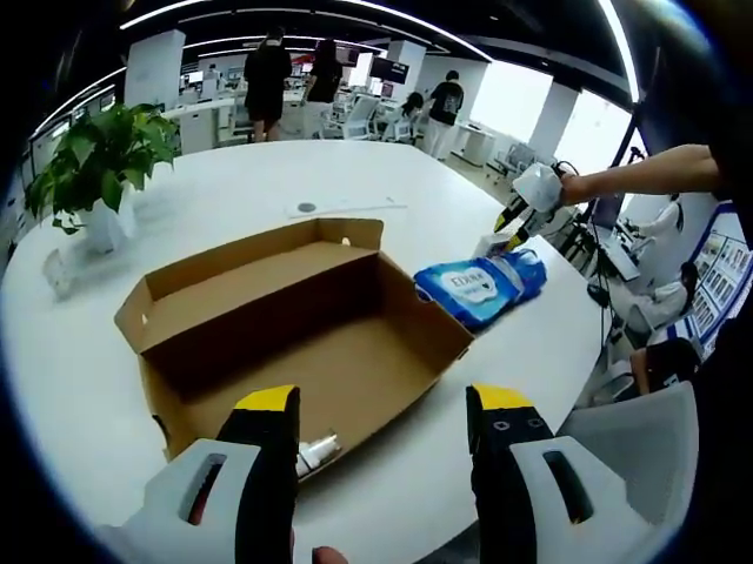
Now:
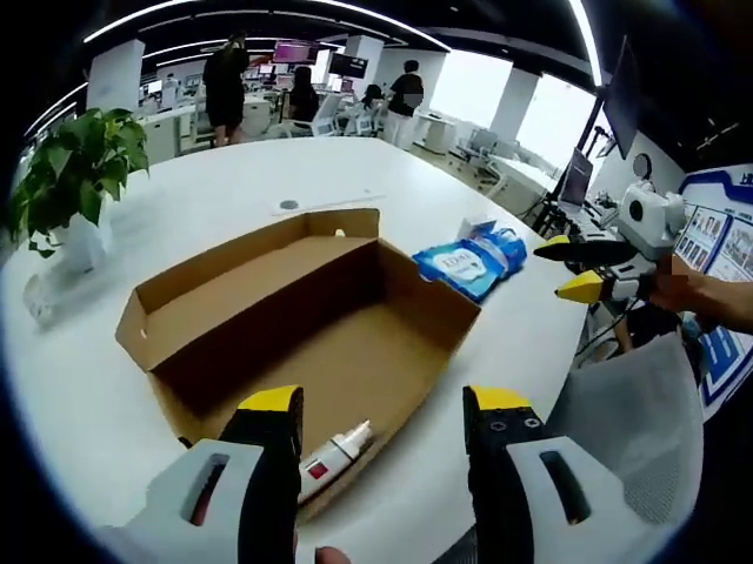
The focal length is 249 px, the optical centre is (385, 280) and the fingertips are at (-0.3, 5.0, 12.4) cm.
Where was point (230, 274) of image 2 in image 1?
[236, 271]
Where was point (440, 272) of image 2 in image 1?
[444, 291]
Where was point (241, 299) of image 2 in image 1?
[240, 296]
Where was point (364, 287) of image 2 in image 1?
[362, 298]
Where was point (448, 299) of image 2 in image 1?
[442, 322]
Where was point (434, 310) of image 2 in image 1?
[427, 332]
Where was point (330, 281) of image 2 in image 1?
[324, 290]
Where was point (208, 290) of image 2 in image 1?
[214, 284]
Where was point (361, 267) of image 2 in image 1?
[360, 278]
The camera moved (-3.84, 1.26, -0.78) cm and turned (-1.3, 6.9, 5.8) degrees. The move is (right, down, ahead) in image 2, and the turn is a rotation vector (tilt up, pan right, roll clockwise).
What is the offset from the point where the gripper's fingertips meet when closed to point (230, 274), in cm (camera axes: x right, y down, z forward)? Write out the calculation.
Match in image 1: (236, 271)
Lens distortion: significant, but it mostly cancels in the depth
Corrected for the turn = (236, 271) rotated by (1.3, -6.9, -5.8) degrees = (191, 282)
Parallax in x = 191 - 230 = -39 px
Pixels from centre = 191 - 385 = -194 px
Depth = (focal length * move right - pixels from centre * move ahead) / parallax = (249 * (-3.84) - (-194) * (-0.78)) / (-39) = (-956.16 - 151.32) / (-39) = -1107.48 / (-39) = 28.4 cm
Right of the camera ≈ -20.6 cm
Down from the camera ≈ -0.8 cm
Offset = (right, down, depth) - fingertips = (-20.6, -0.8, 28.4) - (-0.3, 5.0, 12.4) = (-20.3, -5.8, 16.0) cm
Between the fingers? no
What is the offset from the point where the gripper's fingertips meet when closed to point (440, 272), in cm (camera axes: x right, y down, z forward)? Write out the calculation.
Match in image 1: (444, 291)
Lens distortion: small
Corrected for the turn = (444, 291) rotated by (1.3, -6.9, -5.8) degrees = (414, 281)
Parallax in x = 414 - 440 = -26 px
Pixels from centre = 414 - 385 = 29 px
Depth = (focal length * move right - pixels from centre * move ahead) / parallax = (249 * (-3.84) - 29 * (-0.78)) / (-26) = (-956.16 - (-22.62)) / (-26) = -933.54 / (-26) = 35.9 cm
Right of the camera ≈ 8.1 cm
Down from the camera ≈ -1.2 cm
Offset = (right, down, depth) - fingertips = (8.1, -1.2, 35.9) - (-0.3, 5.0, 12.4) = (8.4, -6.2, 23.5) cm
Between the fingers? no
